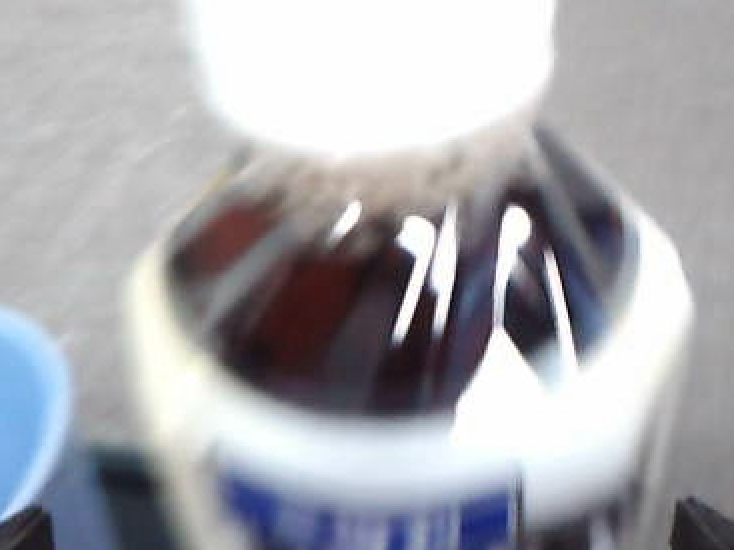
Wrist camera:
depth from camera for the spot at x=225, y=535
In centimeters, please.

9.5 centimeters.

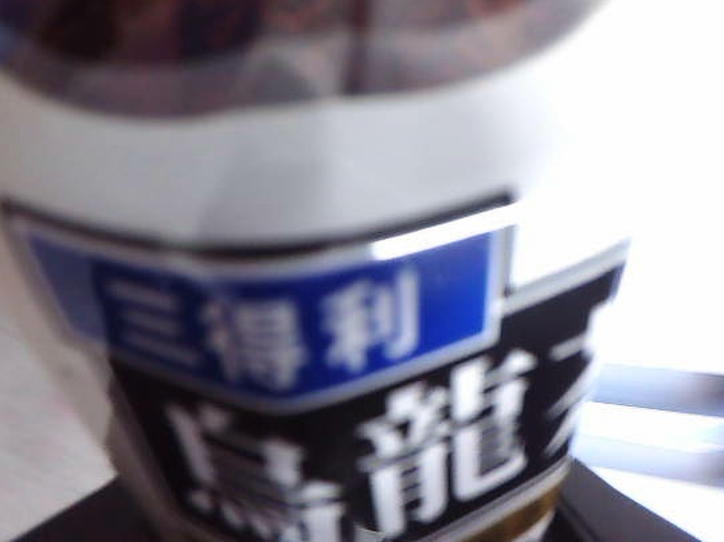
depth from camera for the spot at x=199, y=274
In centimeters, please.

4.0 centimeters.

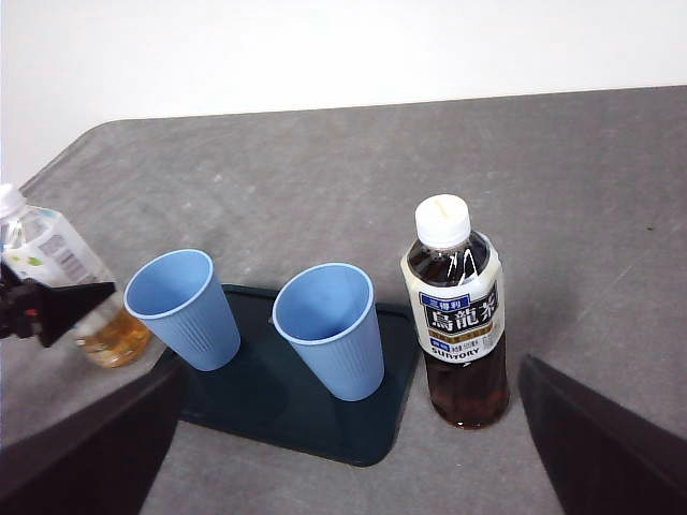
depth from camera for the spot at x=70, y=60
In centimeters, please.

90.3 centimeters.

